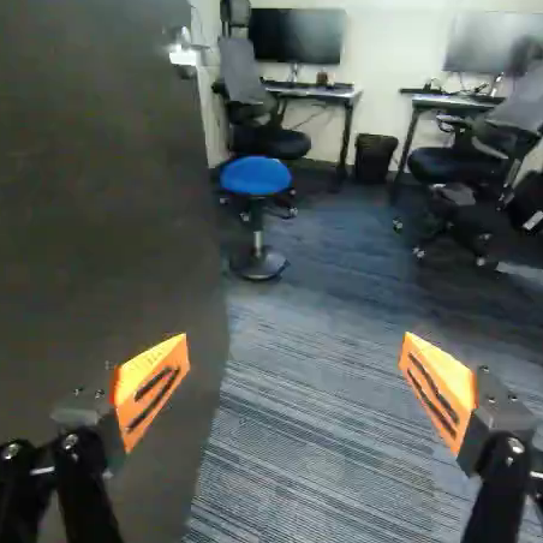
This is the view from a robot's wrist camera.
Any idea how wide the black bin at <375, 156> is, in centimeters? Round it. 31 cm
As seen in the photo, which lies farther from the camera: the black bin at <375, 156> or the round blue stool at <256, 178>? The black bin
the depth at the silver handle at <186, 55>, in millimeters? 530 mm
